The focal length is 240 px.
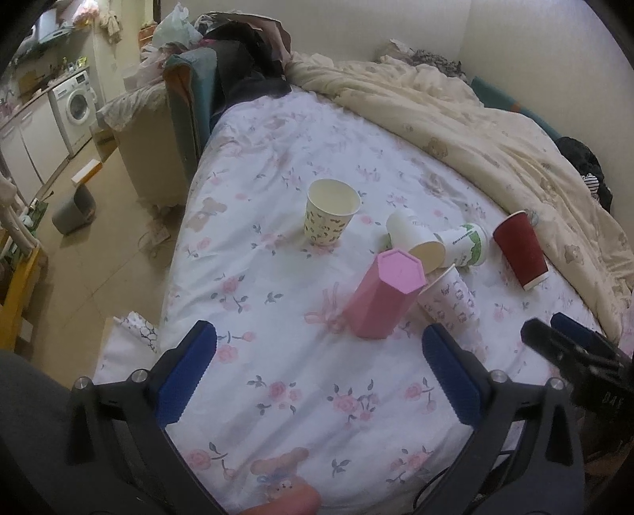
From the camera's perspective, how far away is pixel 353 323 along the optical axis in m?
0.262

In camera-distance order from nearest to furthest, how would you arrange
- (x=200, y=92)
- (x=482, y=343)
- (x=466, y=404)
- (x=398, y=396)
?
(x=466, y=404) → (x=398, y=396) → (x=482, y=343) → (x=200, y=92)

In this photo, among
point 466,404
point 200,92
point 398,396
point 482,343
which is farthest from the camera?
point 200,92

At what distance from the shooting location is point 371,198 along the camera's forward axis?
412 mm

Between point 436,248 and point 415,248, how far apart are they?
3.3cm

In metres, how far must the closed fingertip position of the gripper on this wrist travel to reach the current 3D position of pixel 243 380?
0.130

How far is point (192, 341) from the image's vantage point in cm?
8.7

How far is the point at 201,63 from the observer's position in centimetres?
34.4

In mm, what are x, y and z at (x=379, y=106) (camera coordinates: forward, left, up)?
(578, -171, 414)

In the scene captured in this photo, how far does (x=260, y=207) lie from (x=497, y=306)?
0.400 m

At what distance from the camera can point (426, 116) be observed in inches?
20.86

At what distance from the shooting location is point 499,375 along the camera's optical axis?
6.1 cm

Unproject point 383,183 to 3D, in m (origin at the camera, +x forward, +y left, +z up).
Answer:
(0.448, -0.126, 0.139)

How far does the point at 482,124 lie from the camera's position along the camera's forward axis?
2.216 feet

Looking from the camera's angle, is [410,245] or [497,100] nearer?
[410,245]

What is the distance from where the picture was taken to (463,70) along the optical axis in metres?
1.097

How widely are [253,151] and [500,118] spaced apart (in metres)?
0.958

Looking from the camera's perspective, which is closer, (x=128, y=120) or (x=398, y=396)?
(x=398, y=396)

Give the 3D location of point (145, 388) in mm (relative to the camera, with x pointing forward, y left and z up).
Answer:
(56, 57, -44)

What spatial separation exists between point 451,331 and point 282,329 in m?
0.194

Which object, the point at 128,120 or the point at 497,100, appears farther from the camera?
the point at 497,100

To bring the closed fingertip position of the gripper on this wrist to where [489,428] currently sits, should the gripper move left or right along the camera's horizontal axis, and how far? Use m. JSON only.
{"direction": "right", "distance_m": 0.048}

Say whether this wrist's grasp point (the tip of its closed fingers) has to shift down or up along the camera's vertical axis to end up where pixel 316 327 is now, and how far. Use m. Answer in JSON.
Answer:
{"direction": "down", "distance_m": 0.045}

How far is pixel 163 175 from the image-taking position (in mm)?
717

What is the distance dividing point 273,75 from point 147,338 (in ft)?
3.611

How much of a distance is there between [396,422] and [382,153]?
523 mm

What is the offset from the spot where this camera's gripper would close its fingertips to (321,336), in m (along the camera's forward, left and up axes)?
(0.123, -0.003, -0.053)
